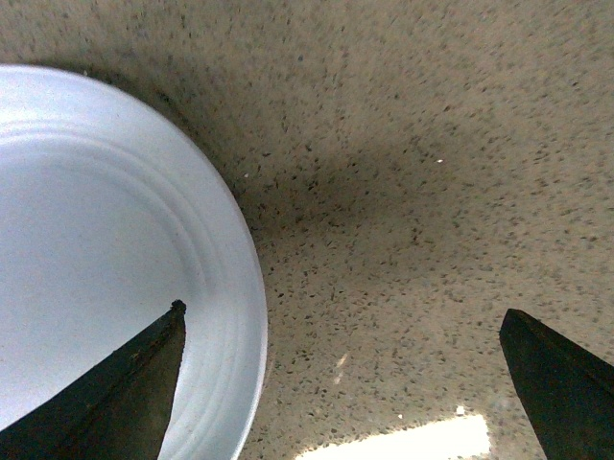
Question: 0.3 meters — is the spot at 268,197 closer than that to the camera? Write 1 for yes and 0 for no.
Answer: 1

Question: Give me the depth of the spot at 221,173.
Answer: About 0.169 meters from the camera.

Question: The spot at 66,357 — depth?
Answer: That's 0.160 meters.

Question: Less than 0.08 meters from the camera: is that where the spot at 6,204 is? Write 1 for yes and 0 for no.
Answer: 0

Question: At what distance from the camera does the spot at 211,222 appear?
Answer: Roughly 0.149 meters.

